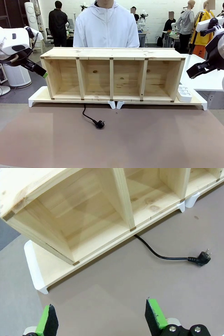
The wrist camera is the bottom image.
At what distance from the camera does point (125, 316) appear? Answer in centimetres. A rough figure will do. Digits only.
45
what's the real distance point (99, 327) to the plug at (202, 258)
Answer in centimetres. A rough figure will do. Digits only.
36
In terms of depth, which comes first from the camera: point (153, 248) or the plug at (202, 258)?
plug at (202, 258)
How far into the scene is point (99, 327), counting from the camera? Answer in centimetres. A rough figure will do. Digits only.
45
Report the depth value at point (113, 324). Answer in centimetres. A rough figure will do. Digits only.
45
Tell me the distance from the viewpoint to point (180, 274). Answer in centimetres. A rough figure will do. Digits only.
45
Give the depth of point (208, 270) relative to the camera. Answer in centimetres. A rough figure will do. Digits only.
43
Give me the direct distance from point (153, 248) to point (180, 274). Answer in centimetres. A rough figure will do. Digits only.
11
